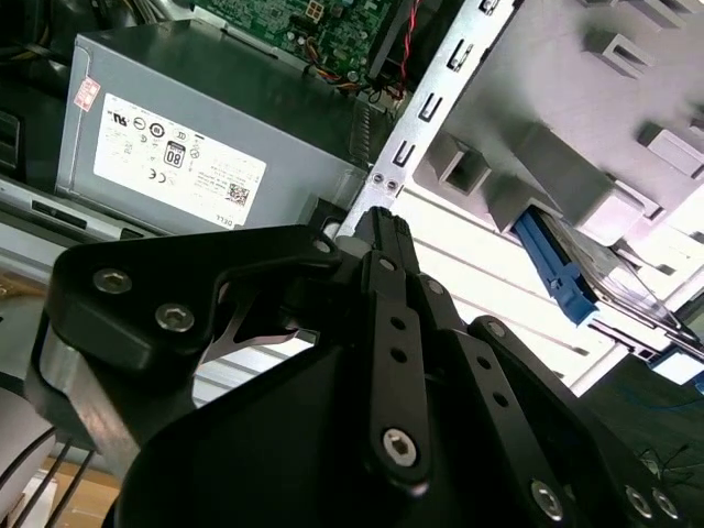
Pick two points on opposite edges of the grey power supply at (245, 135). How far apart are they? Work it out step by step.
Actual size ≈ 14.4 cm
Edge pixels: (67, 111), (369, 152)
Apparent size = √((369 - 67)² + (152 - 111)²) = 305 px
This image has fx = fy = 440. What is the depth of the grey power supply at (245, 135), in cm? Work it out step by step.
Distance = focal length × actual size / apparent size = 440 × 14.4 / 305 = 20.8 cm
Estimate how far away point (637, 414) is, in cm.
168.4
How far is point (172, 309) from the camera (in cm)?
7.6
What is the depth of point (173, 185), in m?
0.21
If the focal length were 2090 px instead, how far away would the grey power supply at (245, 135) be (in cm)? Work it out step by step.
Distance = focal length × actual size / apparent size = 2090 × 14.4 / 305 = 98.7 cm
